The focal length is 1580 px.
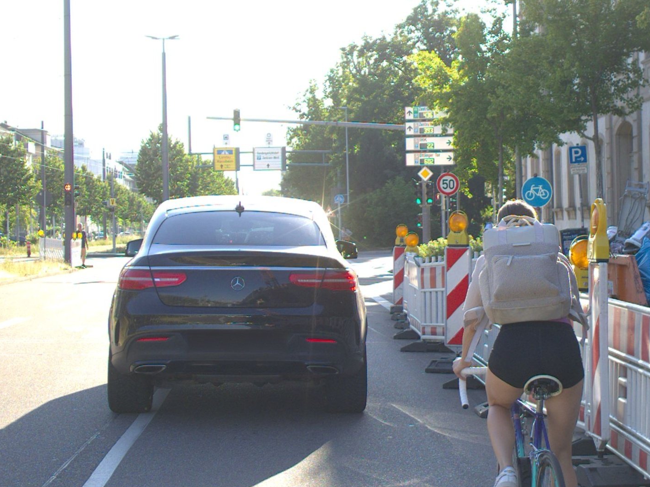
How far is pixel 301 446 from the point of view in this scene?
34.9 feet

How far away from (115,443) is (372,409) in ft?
7.20

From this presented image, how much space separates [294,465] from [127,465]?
1.06 metres

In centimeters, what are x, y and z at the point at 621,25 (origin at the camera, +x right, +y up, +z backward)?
(513, 375, -2717)

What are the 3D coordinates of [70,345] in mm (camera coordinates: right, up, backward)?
(-3129, -1247, -19445)

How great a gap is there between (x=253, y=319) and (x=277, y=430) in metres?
0.89

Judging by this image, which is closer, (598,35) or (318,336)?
(318,336)

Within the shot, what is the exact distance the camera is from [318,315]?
11359 millimetres

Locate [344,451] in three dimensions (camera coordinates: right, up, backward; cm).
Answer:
(13, -139, -1061)

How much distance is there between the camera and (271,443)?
1096cm

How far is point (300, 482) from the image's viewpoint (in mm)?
9414

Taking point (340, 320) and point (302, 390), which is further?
point (302, 390)

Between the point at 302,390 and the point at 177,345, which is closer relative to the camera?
the point at 177,345

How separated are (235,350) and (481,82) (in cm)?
2876

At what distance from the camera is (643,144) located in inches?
1757

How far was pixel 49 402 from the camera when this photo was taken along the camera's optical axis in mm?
13165

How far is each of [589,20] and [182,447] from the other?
18811 millimetres

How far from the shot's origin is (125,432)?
11.4 metres

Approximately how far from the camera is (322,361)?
11.3 m

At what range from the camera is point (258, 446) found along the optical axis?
10.7 m

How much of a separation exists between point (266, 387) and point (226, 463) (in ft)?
6.05

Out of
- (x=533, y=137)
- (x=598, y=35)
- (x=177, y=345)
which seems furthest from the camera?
(x=533, y=137)

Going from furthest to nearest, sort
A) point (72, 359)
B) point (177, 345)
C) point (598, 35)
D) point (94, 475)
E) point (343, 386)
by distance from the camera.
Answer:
1. point (598, 35)
2. point (72, 359)
3. point (343, 386)
4. point (177, 345)
5. point (94, 475)
